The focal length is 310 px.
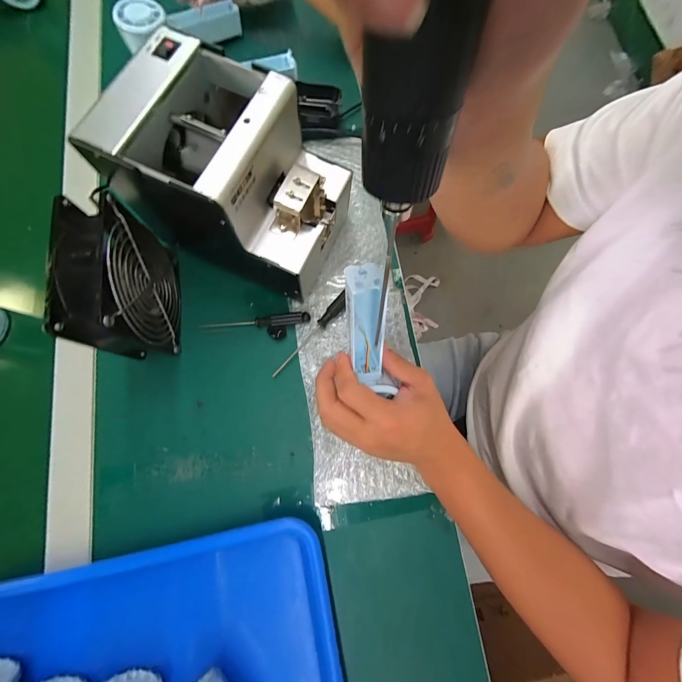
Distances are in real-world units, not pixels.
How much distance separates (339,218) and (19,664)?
1.635 ft

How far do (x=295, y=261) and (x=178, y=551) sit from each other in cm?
27.3

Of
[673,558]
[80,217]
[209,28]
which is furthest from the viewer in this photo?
[209,28]

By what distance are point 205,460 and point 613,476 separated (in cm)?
35.1

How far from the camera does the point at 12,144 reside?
1.912 ft

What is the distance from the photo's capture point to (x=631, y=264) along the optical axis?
22.4cm

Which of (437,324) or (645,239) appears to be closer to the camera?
(645,239)

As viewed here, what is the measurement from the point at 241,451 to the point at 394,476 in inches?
6.21

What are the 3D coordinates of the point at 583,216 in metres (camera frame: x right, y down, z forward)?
(0.197, -0.101, 0.249)

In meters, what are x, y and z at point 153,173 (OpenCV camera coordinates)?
(-0.135, -0.121, 0.220)

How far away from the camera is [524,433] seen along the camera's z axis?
0.320 meters

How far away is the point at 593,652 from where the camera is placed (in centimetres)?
23.6

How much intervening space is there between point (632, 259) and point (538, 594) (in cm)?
28.0

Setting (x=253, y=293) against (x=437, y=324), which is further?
(x=437, y=324)

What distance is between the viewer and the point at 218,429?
1.042 ft

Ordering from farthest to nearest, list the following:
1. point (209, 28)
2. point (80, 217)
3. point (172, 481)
point (209, 28)
point (172, 481)
point (80, 217)

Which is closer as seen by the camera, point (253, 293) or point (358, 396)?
point (358, 396)

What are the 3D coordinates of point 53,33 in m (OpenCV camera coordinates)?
(-0.466, -0.497, 0.495)

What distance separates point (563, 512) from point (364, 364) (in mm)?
236

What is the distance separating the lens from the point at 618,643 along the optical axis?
23.4 cm

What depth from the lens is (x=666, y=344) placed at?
203 millimetres

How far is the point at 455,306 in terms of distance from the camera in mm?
1089

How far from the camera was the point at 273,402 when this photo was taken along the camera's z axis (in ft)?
1.080
